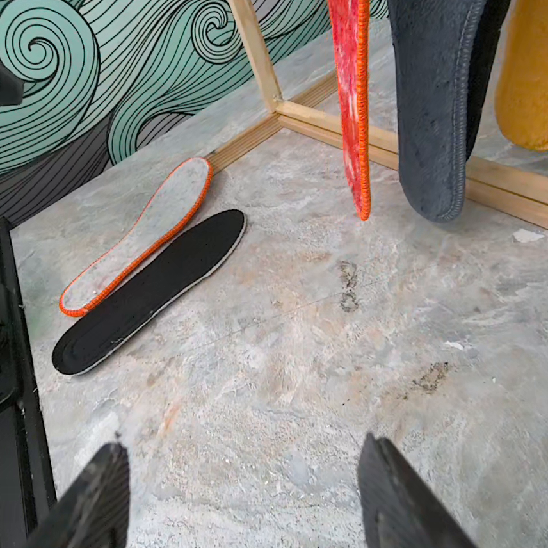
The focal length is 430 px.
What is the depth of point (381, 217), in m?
0.42
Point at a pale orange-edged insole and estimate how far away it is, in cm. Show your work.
Position in the image: (143, 235)
Edges: (72, 315), (209, 166)
Apparent size = √((209 − 72)² + (315 − 166)²) = 202 px
True size ≈ 24.9 cm
Distance = focal length × true size ÷ apparent size = 430 × 24.9 ÷ 202 = 53.0 cm
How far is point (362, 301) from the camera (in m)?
0.35
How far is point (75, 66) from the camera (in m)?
0.70
